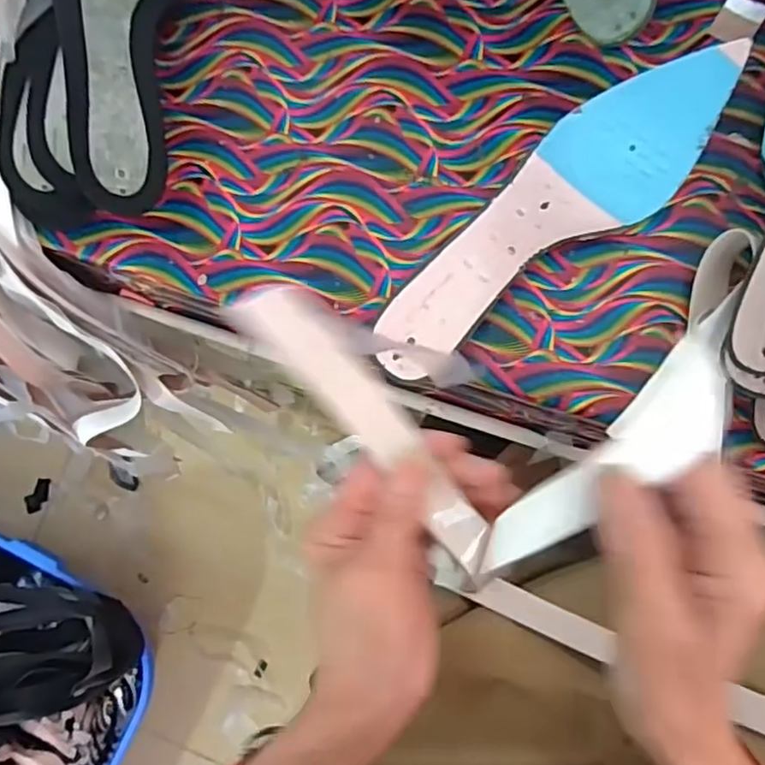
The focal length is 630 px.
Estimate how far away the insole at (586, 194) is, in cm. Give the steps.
Opposite edges: (374, 326), (739, 76)
Actual size ≈ 25.0 cm
Size in the image = √((739 - 374)² + (326 - 76)²) = 442 px
Distance from the camera = focal length × actual size / size in the image = 630 × 25.0 / 442 = 35.6 cm
